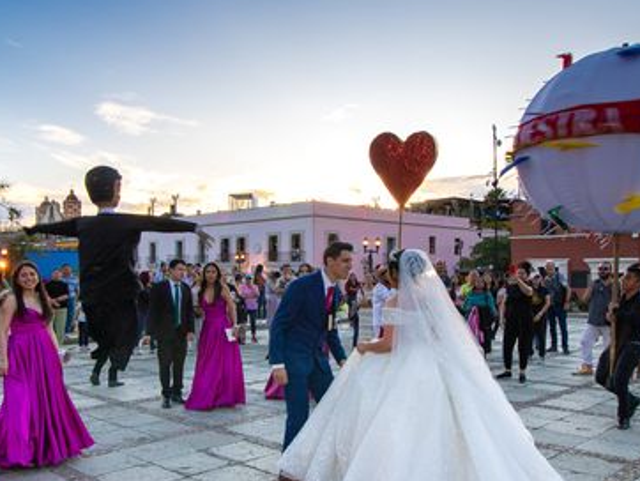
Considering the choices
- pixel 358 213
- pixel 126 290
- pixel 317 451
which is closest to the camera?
pixel 126 290

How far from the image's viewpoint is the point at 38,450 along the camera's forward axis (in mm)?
4869

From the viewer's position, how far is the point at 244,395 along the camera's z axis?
24.5ft

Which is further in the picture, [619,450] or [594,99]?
[619,450]

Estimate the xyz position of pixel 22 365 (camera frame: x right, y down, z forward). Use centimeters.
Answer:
(-251, 105, 499)

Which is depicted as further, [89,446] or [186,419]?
[186,419]

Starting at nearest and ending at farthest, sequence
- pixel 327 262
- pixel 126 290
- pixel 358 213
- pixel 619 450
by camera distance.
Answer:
pixel 126 290
pixel 327 262
pixel 619 450
pixel 358 213

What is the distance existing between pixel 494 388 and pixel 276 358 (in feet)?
5.55

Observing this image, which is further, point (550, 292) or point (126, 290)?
point (550, 292)

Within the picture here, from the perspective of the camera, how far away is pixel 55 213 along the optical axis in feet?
25.1

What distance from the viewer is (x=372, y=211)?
4797 centimetres

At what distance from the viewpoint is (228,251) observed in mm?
49157

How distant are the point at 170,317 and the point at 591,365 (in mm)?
6643

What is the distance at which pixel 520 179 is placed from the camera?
4949mm

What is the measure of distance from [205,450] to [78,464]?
1.09 m

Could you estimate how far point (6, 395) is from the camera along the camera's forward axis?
494 cm

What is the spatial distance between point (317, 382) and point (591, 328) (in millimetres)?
6731

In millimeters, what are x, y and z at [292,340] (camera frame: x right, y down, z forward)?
(-207, 745, 4485)

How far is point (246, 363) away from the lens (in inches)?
430

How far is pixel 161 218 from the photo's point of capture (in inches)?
133

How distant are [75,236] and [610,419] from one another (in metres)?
6.01

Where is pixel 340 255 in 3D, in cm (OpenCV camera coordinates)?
(14, 12, 450)

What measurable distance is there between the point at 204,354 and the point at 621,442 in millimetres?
4523
